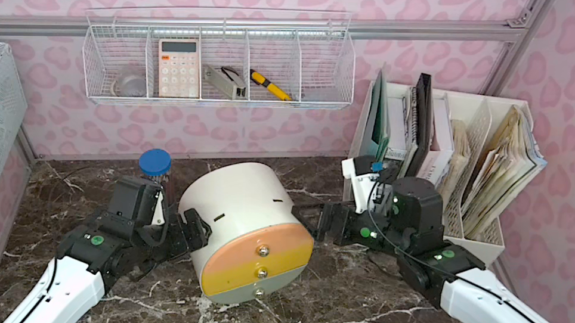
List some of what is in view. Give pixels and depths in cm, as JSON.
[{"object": "clear tape roll", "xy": [135, 86], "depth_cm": 99.8}, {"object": "pink white calculator", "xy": [178, 59], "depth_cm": 96.6}, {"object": "grey stapler", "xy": [223, 78], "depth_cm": 102.2}]
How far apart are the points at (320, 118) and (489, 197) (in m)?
0.440
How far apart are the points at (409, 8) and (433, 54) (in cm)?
14.5
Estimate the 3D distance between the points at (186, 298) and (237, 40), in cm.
57.2
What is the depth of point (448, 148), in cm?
87.9
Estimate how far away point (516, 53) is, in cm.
99.9
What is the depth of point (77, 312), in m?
0.516
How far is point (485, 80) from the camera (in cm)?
109.3
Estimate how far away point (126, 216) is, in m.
0.599
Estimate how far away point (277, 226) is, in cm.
77.0
